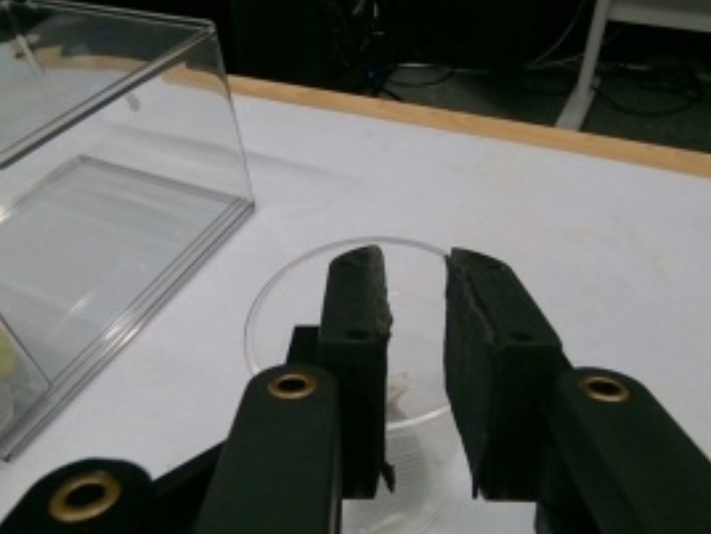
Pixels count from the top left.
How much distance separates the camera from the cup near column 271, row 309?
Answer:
17.1 centimeters
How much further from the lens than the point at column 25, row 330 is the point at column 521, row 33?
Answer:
128.1 centimeters
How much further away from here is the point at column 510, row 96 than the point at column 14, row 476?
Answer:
154.7 centimeters
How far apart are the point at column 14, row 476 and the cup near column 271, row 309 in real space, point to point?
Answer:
15.0 centimeters
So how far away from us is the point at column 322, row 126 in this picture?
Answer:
42.5 centimeters
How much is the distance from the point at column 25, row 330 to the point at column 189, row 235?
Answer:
9.5 centimeters
